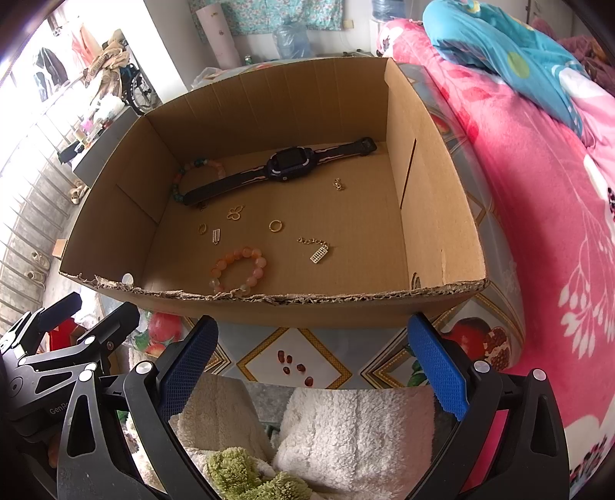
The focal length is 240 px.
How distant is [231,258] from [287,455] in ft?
0.692

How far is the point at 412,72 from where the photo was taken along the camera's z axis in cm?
32.1

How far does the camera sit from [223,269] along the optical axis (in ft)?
0.666

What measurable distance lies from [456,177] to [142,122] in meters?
0.305

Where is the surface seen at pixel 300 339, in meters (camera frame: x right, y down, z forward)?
(-0.010, 0.061, 0.167)

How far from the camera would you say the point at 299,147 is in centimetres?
23.3

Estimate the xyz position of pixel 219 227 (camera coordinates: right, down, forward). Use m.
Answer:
(-0.095, -0.028, 0.223)

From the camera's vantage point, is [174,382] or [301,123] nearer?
[174,382]

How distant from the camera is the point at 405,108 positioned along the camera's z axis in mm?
138

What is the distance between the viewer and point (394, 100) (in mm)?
164

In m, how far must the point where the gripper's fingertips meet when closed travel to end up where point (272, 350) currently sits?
0.060

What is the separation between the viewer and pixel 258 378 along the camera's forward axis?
15.7 cm

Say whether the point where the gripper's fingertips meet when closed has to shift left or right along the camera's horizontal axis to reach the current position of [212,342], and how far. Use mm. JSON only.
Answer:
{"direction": "left", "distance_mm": 49}

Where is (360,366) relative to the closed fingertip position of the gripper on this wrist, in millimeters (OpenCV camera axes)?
(31, 41, 21)

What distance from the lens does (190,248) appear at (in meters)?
0.219

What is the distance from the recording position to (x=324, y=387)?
0.488 feet

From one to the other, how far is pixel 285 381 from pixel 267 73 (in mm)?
264

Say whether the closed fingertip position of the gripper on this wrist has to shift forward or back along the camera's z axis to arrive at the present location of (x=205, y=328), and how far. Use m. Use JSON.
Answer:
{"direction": "back", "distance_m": 0.036}

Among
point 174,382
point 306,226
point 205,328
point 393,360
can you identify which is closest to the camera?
point 174,382

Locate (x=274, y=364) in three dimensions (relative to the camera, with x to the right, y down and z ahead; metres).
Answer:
(-0.029, 0.080, 0.161)

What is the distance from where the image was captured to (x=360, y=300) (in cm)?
7.1

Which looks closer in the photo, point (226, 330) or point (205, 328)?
point (205, 328)

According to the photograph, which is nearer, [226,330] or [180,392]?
[180,392]

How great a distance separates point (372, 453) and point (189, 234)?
0.278 m

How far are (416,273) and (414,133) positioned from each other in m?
0.093

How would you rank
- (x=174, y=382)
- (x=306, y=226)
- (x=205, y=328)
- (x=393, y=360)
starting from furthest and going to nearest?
(x=306, y=226) > (x=393, y=360) > (x=205, y=328) > (x=174, y=382)

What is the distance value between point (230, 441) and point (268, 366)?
7.13 inches
